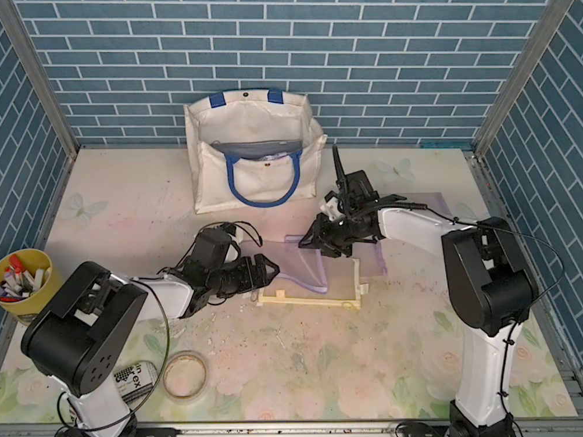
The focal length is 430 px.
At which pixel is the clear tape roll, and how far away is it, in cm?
(184, 376), 83.5 cm
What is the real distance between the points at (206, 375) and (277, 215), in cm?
41.0
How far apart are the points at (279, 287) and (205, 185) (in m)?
0.297
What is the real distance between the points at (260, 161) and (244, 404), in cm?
47.4
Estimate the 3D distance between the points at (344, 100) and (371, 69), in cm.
11.0
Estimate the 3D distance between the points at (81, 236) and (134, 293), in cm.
61.1
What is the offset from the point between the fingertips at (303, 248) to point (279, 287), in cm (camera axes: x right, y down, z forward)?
-5.5, 8.2, -3.7
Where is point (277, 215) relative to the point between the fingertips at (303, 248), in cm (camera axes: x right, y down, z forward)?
-5.5, -6.8, 9.5
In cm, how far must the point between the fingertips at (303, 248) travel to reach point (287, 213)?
12.9
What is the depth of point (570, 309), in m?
0.926
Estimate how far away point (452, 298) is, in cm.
58.3
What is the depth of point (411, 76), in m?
1.095
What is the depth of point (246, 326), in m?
0.905
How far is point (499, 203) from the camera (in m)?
1.176
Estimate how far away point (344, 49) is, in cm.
102.7
